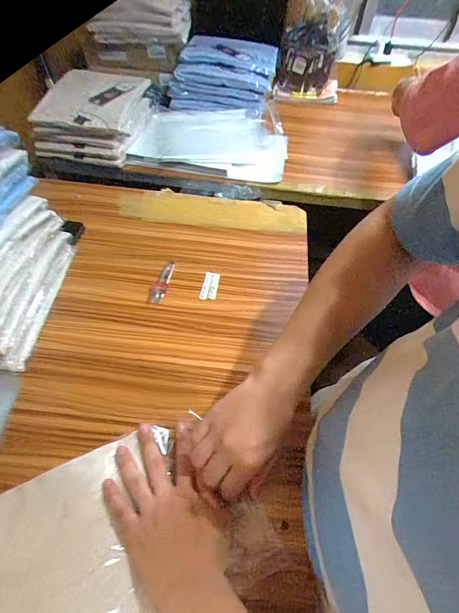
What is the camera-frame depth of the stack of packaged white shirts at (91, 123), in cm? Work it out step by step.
Edges: (28, 117), (149, 117)
Actual size across the view ~ 30.6 cm
Size in the image = 149 - 28 = 121 px
Focal length ~ 350 px
Depth = focal length * actual size / size in the image = 350 * 30.6 / 121 = 88.5 cm
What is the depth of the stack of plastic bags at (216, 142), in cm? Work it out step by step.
Edges: (142, 130), (287, 154)
Actual size across the view ~ 39.0 cm
Size in the image = sqrt((287 - 142)**2 + (154 - 130)**2) = 147 px
Depth = focal length * actual size / size in the image = 350 * 39.0 / 147 = 92.9 cm
